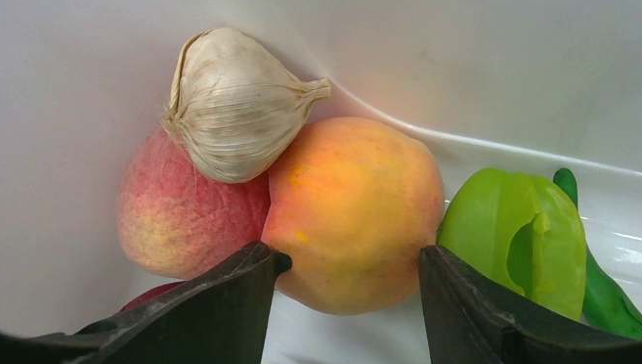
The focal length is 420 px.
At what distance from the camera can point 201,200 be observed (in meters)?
0.159

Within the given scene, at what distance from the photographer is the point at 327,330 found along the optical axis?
7.90 inches

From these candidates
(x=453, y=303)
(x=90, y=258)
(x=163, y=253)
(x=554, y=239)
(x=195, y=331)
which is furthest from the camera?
(x=90, y=258)

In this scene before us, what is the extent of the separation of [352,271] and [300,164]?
41 millimetres

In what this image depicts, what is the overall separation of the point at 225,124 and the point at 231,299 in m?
0.058

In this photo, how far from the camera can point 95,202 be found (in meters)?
0.184

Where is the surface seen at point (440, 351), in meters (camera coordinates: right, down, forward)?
(0.033, 0.047, 0.113)

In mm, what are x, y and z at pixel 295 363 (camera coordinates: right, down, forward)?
(-12, 87, 200)

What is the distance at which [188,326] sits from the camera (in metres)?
0.078

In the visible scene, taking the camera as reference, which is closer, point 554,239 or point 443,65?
point 554,239

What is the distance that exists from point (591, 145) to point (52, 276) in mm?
225

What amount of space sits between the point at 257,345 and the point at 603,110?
0.147 metres

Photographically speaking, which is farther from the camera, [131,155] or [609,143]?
[131,155]

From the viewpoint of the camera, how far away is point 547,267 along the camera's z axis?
0.132 m

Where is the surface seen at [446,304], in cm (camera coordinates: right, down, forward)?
(3.2, 3.2, 10.6)

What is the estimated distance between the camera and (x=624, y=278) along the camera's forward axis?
0.181 meters

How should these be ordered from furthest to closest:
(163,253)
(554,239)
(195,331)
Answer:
(163,253), (554,239), (195,331)

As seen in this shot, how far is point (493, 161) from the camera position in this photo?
0.191m

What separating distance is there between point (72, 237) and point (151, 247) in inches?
1.72

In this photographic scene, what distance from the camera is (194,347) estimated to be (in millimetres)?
77

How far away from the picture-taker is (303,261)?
0.460 feet

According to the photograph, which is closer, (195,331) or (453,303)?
(195,331)

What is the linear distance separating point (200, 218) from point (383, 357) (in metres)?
0.107
